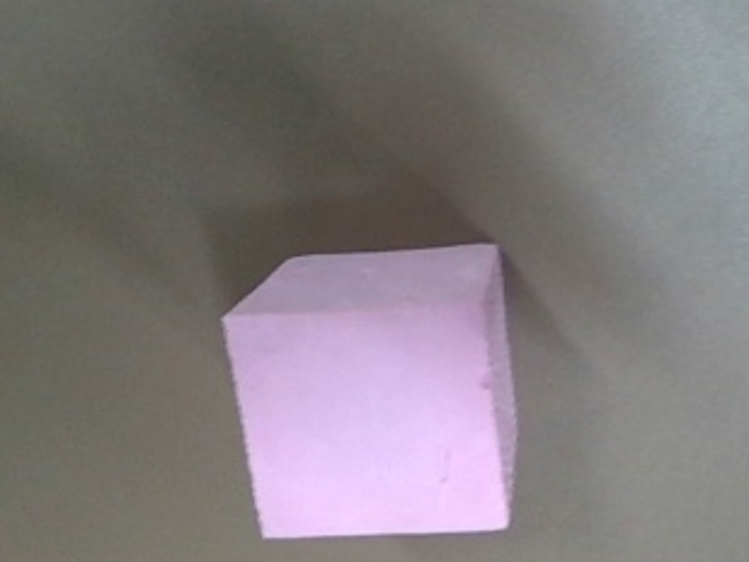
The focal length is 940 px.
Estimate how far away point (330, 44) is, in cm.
26.4
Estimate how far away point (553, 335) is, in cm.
27.9
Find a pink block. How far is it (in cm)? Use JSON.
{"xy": [372, 354], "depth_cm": 22.3}
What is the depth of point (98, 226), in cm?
28.0
